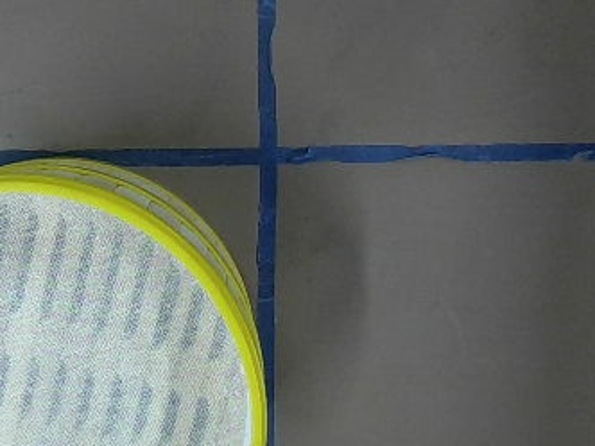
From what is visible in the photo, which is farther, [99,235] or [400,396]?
[400,396]

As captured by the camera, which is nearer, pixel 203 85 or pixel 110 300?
pixel 110 300

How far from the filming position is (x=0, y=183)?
336 millimetres

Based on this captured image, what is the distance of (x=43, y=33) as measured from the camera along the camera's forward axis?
44.7 cm

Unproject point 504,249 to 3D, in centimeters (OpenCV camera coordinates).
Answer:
(11.7, 1.6, 49.1)

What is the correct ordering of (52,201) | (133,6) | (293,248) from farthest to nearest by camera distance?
1. (293,248)
2. (133,6)
3. (52,201)

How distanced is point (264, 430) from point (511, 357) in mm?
193

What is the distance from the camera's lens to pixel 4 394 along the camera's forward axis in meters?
0.39

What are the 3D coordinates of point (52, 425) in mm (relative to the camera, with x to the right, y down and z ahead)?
(-119, 99, 394)

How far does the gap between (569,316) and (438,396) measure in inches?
3.47

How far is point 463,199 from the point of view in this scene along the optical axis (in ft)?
1.59

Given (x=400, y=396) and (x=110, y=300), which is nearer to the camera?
(x=110, y=300)

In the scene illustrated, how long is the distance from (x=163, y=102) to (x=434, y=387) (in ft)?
0.75

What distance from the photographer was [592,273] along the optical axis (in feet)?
1.64

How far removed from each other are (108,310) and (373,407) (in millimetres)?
187

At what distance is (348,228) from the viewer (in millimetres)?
480

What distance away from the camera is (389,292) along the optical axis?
0.49 m

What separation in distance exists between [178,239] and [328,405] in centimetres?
19.0

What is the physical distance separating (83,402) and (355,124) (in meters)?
0.21

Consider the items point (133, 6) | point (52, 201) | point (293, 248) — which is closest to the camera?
point (52, 201)

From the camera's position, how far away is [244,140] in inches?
18.38

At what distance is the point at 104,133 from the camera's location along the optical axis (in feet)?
1.50

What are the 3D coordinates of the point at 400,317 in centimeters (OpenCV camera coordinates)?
(5.9, 5.5, 49.2)
